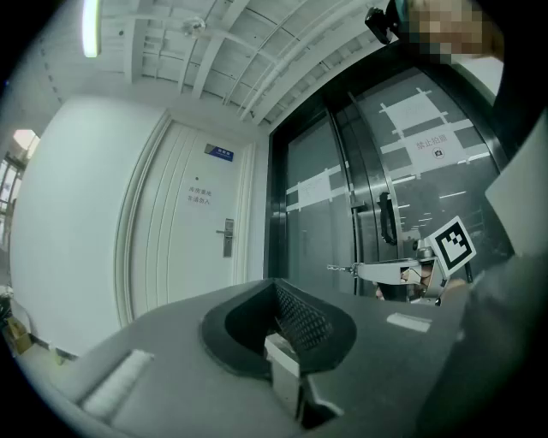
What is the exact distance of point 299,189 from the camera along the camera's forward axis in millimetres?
1097

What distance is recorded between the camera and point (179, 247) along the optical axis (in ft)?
2.650

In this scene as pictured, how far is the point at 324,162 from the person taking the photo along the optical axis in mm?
935

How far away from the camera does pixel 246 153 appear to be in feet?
4.221

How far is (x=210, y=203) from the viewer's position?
39.46 inches

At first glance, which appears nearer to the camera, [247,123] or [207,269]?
[207,269]

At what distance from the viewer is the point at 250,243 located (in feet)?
3.598

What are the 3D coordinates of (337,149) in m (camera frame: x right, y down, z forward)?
(0.450, -0.470, 0.810)

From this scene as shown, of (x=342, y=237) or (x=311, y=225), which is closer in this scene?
(x=342, y=237)

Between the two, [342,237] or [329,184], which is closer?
[342,237]

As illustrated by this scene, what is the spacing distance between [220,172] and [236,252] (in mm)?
735

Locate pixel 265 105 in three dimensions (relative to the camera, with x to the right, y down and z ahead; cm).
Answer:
(-12.0, -134.8, 130.5)

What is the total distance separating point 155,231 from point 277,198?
3.533ft

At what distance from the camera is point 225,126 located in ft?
3.849

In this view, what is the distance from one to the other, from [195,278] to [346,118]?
1.686 meters

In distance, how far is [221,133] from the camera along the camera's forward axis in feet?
3.700

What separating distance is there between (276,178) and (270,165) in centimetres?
17.4
